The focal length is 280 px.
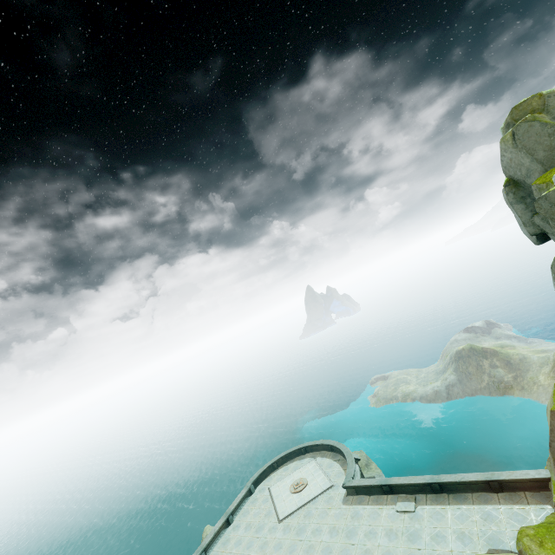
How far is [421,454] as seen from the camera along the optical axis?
44219 mm

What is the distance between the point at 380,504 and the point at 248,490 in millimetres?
14735

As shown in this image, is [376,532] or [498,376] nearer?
[376,532]

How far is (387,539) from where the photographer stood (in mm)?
18422

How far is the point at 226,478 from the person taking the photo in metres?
76.8

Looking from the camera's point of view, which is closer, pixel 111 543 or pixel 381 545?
pixel 381 545

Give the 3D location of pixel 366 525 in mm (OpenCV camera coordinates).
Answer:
(6436, 17990, 20094)

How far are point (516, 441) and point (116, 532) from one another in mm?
89506

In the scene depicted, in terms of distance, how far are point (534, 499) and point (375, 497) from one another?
10351 mm

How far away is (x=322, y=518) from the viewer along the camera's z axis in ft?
74.0

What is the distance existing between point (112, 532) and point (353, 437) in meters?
66.8

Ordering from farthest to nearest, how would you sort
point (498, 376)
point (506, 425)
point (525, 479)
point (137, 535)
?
point (137, 535), point (498, 376), point (506, 425), point (525, 479)

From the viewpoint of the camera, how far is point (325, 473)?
2769 centimetres

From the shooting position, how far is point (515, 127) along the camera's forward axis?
39.1 ft

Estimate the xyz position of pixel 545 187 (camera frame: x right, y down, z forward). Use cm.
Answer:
(981, -329, 1018)

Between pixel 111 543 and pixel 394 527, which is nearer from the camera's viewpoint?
pixel 394 527

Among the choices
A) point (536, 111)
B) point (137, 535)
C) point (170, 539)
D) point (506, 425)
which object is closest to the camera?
point (536, 111)

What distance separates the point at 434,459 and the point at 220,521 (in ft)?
114

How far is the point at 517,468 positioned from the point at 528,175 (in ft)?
137

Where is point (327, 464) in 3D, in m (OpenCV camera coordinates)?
(5.23, 19.59, 29.09)

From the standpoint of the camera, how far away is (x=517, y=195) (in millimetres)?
12891

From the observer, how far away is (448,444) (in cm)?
4462

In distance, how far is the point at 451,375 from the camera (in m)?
51.9
